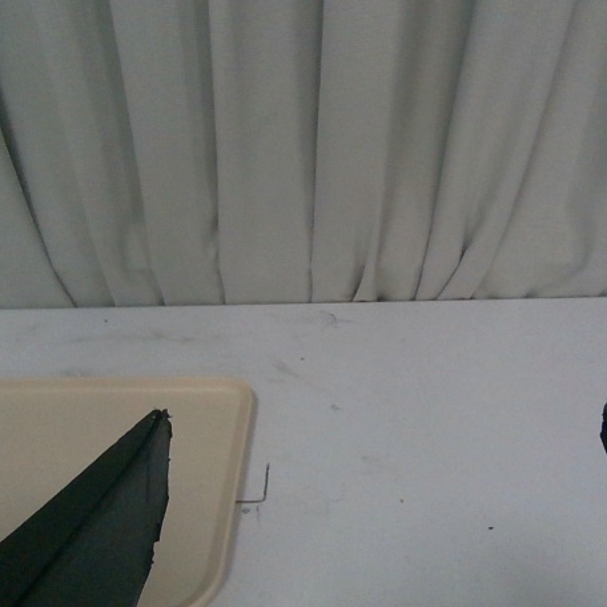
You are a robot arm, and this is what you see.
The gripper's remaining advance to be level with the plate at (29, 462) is 0.227 m.
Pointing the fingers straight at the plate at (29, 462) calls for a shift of 0.248 m left and 0.266 m down.
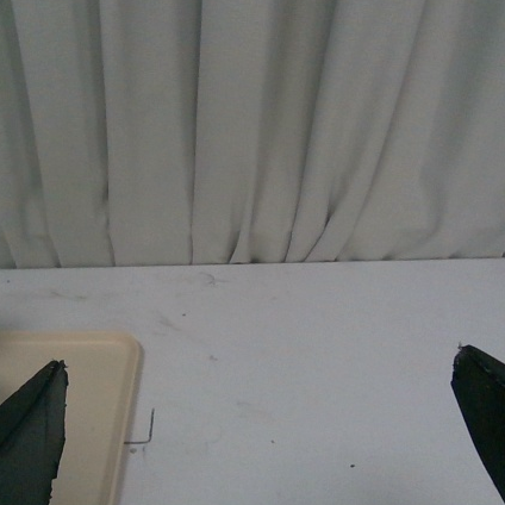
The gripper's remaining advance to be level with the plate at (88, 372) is 0.270 m.
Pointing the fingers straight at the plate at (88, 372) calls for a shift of 0.121 m left and 0.262 m down.
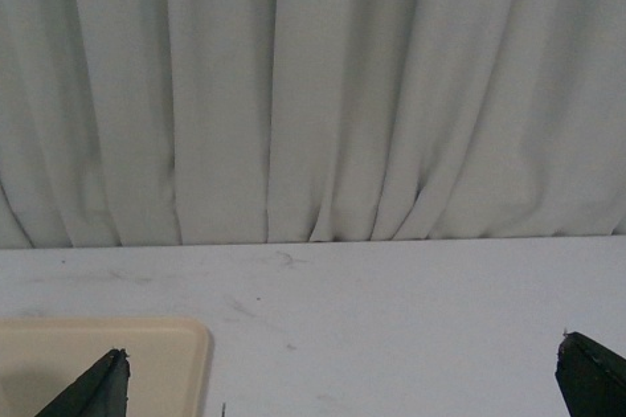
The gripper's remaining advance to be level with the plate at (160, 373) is 0.257 m.
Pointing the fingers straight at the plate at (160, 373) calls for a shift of 0.111 m left and 0.264 m down.
